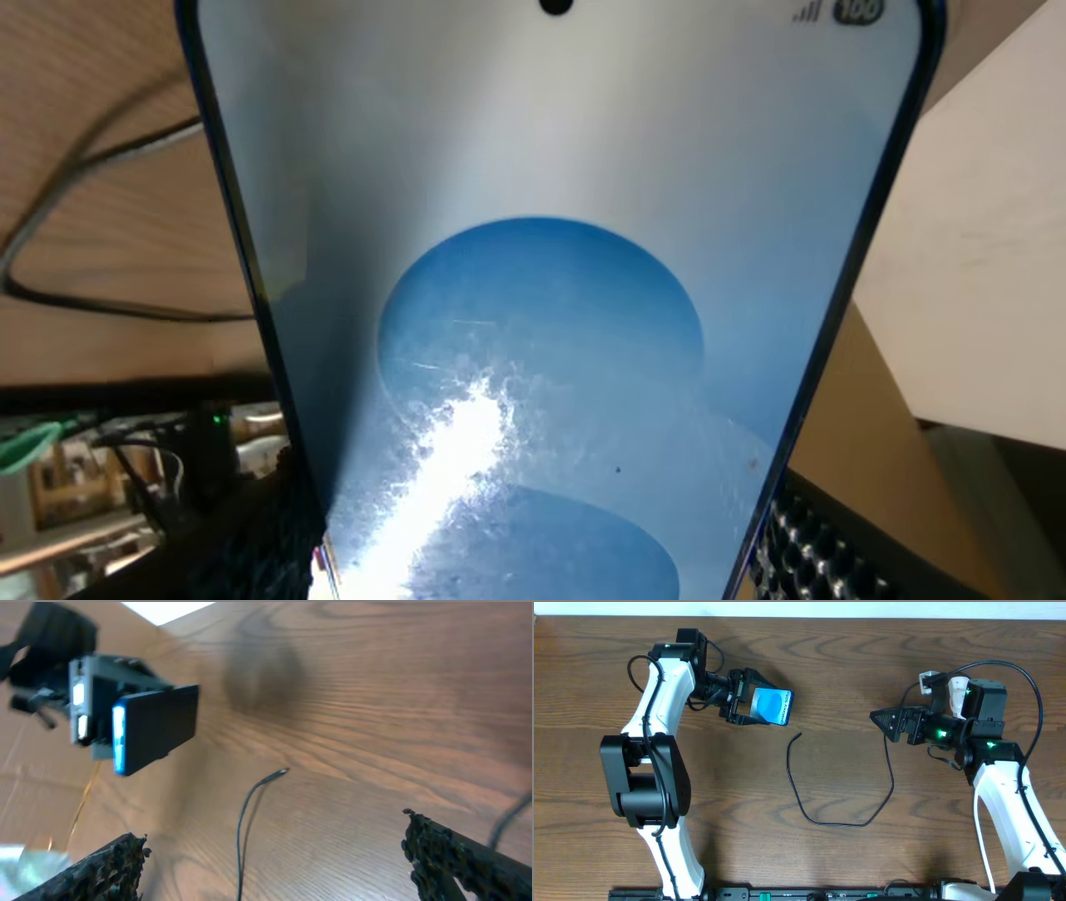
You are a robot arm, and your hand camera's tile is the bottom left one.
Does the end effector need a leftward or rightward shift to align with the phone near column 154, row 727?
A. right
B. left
B.
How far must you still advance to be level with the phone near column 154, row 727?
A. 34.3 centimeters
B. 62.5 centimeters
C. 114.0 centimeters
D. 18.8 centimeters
D.
